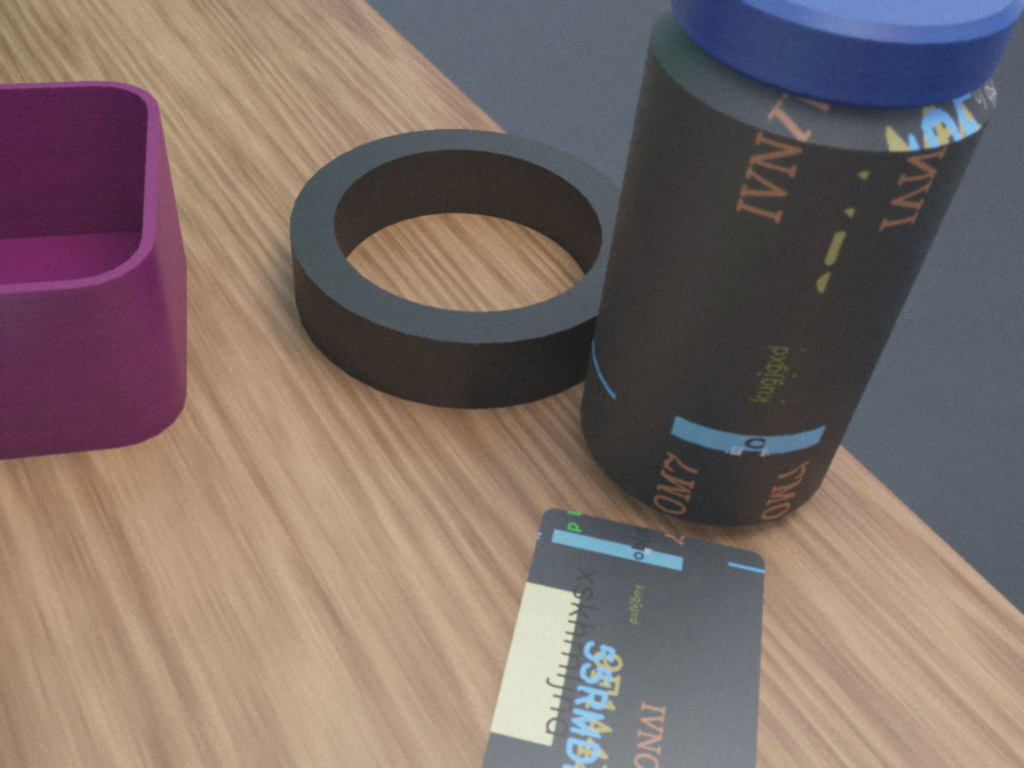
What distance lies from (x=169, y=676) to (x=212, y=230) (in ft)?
0.500

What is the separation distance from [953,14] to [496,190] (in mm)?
179

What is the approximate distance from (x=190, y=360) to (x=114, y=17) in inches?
8.02

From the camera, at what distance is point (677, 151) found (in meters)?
0.190

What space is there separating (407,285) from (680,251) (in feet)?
0.412

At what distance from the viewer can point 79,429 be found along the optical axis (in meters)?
0.248

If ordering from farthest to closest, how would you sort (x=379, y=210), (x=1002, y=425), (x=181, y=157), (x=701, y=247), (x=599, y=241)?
(x=1002, y=425) → (x=181, y=157) → (x=379, y=210) → (x=599, y=241) → (x=701, y=247)

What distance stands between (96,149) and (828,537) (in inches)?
8.78

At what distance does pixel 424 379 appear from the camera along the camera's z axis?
268mm

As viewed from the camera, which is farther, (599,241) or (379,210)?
(379,210)

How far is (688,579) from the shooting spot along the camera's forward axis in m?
0.241

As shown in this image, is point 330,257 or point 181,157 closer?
point 330,257

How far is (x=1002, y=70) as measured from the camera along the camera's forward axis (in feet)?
6.131

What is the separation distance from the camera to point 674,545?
247mm

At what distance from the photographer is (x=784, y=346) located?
205mm

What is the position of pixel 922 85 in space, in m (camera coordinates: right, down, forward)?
(0.067, -0.049, 0.168)

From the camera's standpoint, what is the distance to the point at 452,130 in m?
0.326

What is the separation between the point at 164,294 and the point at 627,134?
1.435m

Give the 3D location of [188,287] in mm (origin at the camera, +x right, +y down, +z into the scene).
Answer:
(-94, -28, 300)

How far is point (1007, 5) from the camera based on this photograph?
0.171 meters

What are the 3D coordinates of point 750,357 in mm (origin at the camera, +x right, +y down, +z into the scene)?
(48, -5, 208)

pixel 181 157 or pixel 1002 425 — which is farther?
pixel 1002 425

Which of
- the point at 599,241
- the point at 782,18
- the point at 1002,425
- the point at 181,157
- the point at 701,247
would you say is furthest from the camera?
the point at 1002,425
